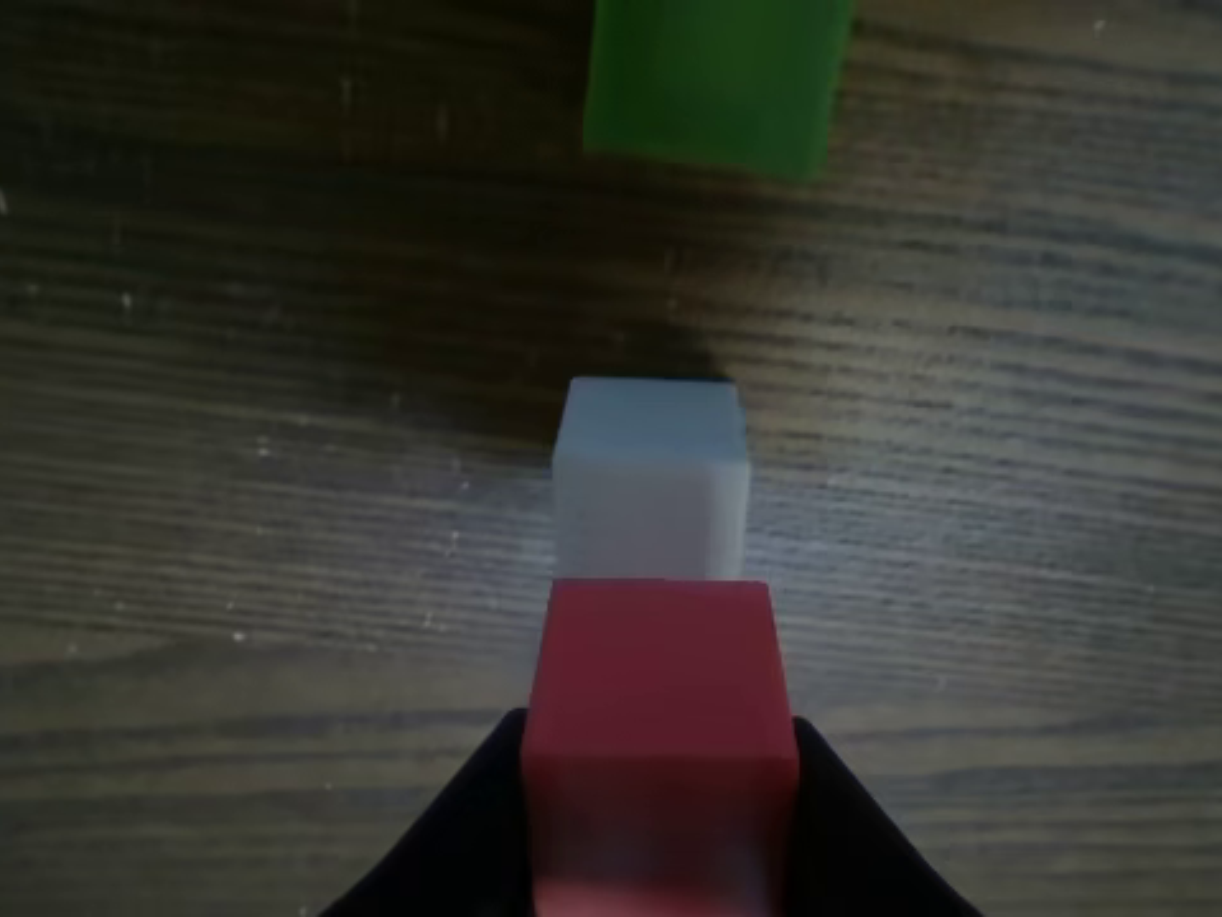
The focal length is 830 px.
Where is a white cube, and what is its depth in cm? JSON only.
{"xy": [653, 480], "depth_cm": 10.6}
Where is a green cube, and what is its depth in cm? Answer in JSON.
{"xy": [716, 77], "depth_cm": 8.4}
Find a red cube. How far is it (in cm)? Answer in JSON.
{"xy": [658, 686], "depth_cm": 8.4}
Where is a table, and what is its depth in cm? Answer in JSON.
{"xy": [156, 383], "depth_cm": 12.9}
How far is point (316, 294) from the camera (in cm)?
12.2
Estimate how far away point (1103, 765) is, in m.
0.167
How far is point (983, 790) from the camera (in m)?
0.171
